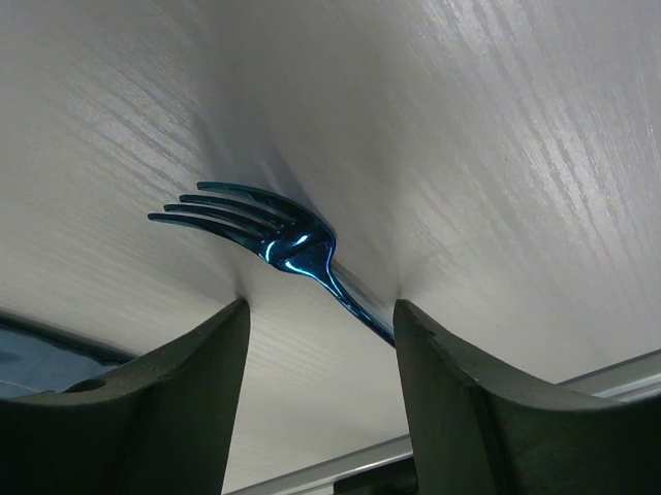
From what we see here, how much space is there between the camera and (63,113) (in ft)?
0.301

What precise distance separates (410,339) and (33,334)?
141 mm

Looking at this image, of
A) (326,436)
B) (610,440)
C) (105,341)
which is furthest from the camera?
(326,436)

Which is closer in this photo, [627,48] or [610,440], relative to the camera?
[610,440]

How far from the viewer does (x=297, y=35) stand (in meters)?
0.083

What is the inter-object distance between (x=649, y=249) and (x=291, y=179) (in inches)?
5.08

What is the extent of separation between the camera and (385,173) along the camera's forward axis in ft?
0.362

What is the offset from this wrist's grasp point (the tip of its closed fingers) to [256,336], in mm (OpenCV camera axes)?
(-26, 15, 15)

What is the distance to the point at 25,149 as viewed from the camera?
9.7 cm

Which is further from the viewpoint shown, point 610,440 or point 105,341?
point 105,341

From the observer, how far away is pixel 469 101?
0.097m

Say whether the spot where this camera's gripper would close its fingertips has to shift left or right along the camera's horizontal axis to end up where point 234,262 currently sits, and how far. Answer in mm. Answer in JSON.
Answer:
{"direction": "left", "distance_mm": 27}

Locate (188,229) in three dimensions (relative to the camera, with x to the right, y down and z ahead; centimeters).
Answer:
(-4.2, -0.6, 12.0)

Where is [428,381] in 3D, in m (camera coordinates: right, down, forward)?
(0.024, 0.032, 0.100)

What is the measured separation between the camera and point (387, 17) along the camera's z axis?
3.23 inches

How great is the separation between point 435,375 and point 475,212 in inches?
2.13

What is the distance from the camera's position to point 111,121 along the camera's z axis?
9.4 cm

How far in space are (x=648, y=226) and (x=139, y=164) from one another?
158 millimetres

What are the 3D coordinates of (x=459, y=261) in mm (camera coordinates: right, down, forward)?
(44, 4, 139)

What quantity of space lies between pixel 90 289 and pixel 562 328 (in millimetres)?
190

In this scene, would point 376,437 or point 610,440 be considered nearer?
point 610,440

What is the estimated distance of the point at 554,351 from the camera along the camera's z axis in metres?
0.193

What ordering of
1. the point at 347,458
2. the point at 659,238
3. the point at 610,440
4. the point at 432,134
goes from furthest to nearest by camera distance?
the point at 347,458 → the point at 659,238 → the point at 432,134 → the point at 610,440

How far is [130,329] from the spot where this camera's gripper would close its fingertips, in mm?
74

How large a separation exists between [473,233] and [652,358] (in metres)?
0.160

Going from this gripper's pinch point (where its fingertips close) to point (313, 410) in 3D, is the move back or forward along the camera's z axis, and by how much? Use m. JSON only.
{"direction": "forward", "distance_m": 0.073}

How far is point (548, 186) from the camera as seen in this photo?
0.118 m
